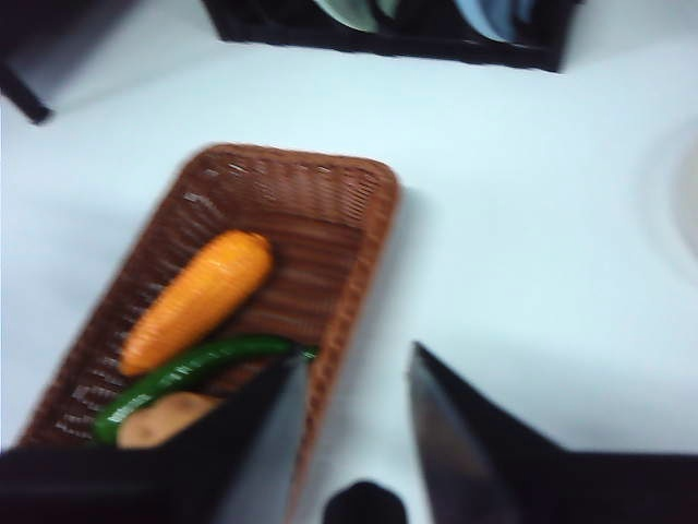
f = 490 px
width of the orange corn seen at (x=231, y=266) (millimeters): 47
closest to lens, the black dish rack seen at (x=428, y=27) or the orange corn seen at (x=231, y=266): orange corn
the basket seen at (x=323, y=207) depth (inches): 17
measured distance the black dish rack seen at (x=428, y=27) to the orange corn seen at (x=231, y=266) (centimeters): 34
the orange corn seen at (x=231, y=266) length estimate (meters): 0.14
